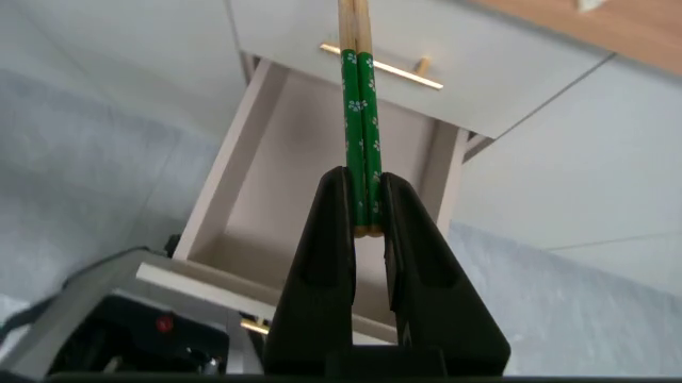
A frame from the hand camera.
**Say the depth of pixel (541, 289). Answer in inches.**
Close to 41.9 in.

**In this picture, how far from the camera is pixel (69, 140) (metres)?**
Roughly 1.033 m from the viewpoint.

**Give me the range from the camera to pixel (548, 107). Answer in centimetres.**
Its depth is about 46.7 cm.

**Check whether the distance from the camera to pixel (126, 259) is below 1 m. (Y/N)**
Y

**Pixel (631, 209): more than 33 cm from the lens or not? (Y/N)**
Y

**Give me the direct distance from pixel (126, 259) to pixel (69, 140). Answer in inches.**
22.1 in or so.

